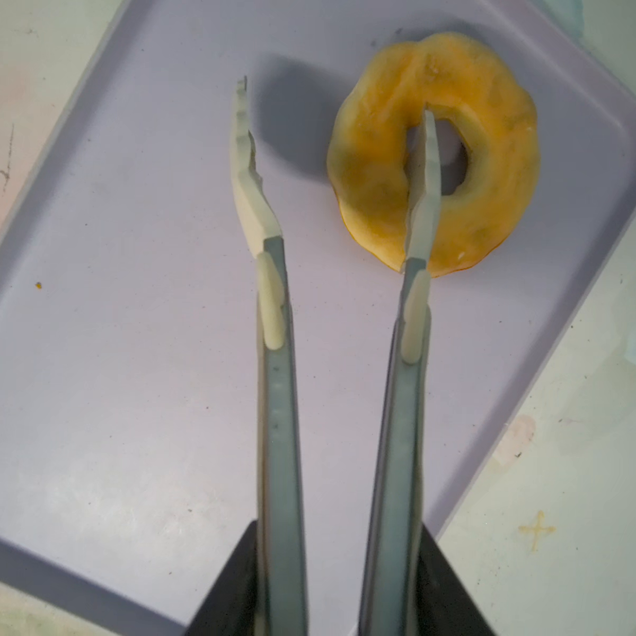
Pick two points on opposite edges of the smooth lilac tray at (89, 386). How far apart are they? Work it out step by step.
Physical span ≈ 28.0 cm
Opposite edges: (35, 174), (507, 423)
Span in pixels = √((507 − 35)² + (423 − 174)²) = 534 px
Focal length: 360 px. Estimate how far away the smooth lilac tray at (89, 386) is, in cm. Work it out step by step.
Distance = focal length × physical span ÷ span in pixels = 360 × 28.0 ÷ 534 = 18.9 cm
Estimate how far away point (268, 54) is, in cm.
17.9
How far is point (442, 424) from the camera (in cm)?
21.5
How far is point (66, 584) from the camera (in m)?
0.196
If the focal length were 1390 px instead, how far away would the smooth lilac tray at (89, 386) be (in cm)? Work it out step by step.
Distance = focal length × physical span ÷ span in pixels = 1390 × 28.0 ÷ 534 = 72.9 cm
